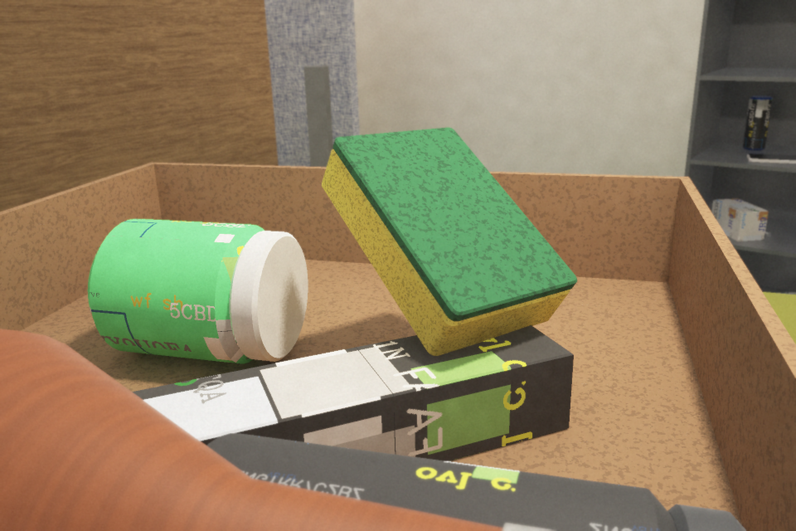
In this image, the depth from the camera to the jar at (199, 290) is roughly 33 cm.
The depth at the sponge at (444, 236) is 30 cm.
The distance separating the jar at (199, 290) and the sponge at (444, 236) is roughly 12 cm.
